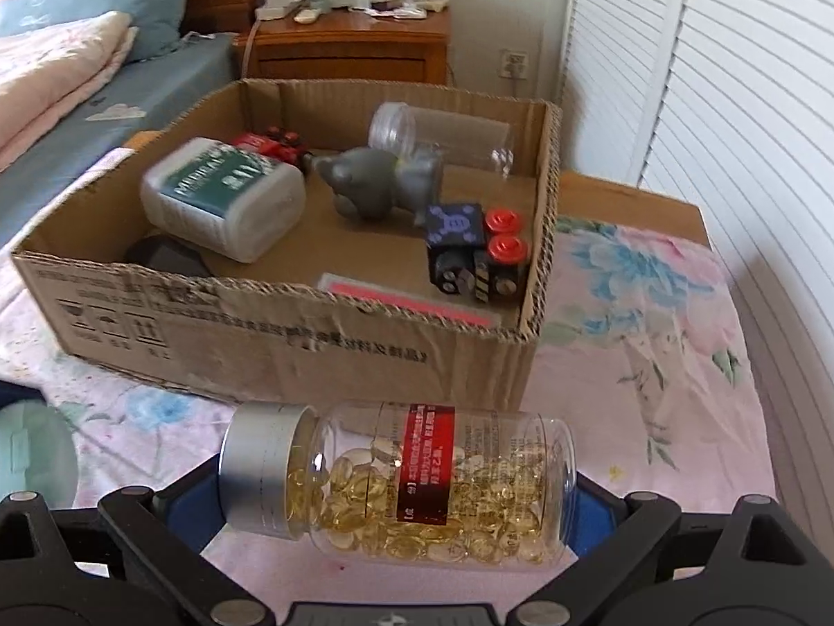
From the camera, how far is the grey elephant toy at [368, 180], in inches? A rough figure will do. roughly 11 in
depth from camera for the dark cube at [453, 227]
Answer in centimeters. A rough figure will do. roughly 26 cm
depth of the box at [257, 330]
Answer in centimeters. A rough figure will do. roughly 19 cm
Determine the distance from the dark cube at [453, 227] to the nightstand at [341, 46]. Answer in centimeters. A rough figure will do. roughly 92 cm
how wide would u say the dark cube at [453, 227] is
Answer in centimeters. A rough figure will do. roughly 3 cm
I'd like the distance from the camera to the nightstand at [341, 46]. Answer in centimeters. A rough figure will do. roughly 97 cm
